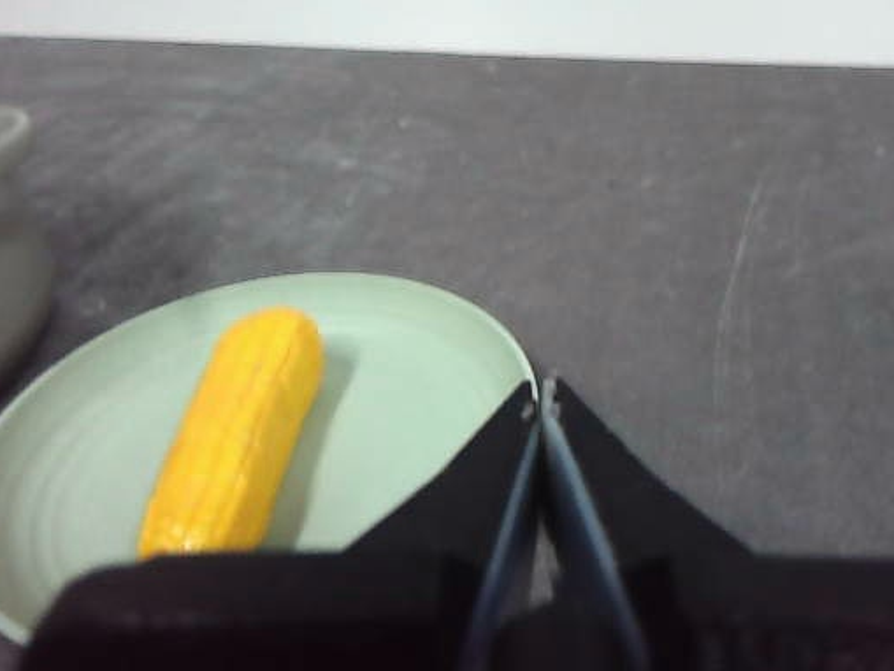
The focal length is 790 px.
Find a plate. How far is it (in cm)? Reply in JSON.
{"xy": [422, 355], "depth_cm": 35.7}
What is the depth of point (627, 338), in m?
0.38
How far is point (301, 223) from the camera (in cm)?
48.5
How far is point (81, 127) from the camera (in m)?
0.63
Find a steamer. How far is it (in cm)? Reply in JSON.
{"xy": [0, 241], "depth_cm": 31.3}
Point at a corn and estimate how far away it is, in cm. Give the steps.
Position in the image: (236, 432)
Endpoints: (183, 420), (290, 460)
Span in pixels = sqrt((290 - 183)^2 + (460 - 420)^2) = 114 px
Physical span ≈ 4.0 cm
Distance = focal length * physical span / span in pixels = 790 * 4.0 / 114 = 27.7 cm
